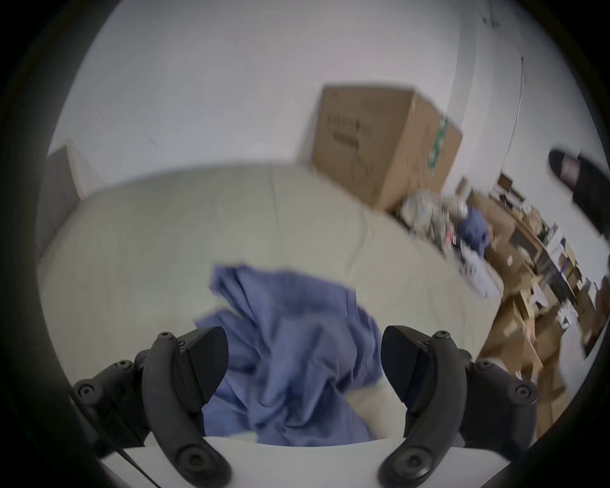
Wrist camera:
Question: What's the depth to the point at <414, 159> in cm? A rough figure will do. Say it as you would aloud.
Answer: fifty-eight centimetres

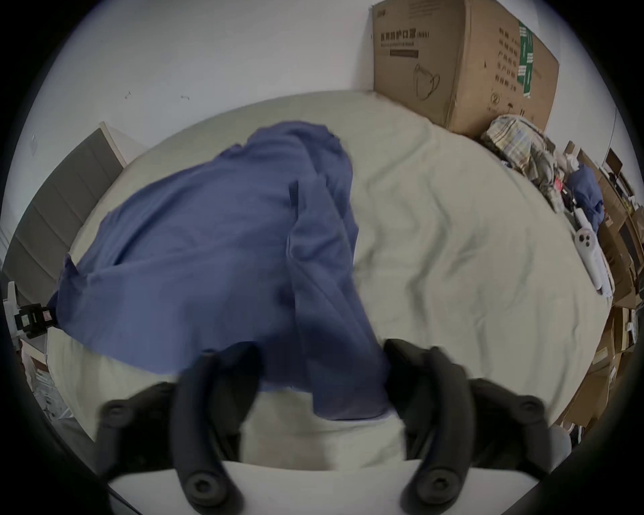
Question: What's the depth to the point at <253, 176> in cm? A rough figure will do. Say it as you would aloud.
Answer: twenty-eight centimetres

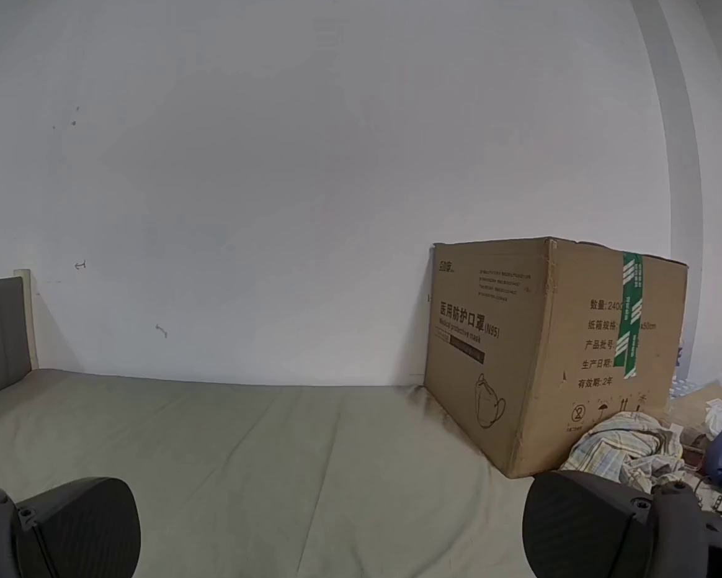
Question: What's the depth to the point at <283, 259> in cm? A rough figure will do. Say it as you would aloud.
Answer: one hundred twelve centimetres

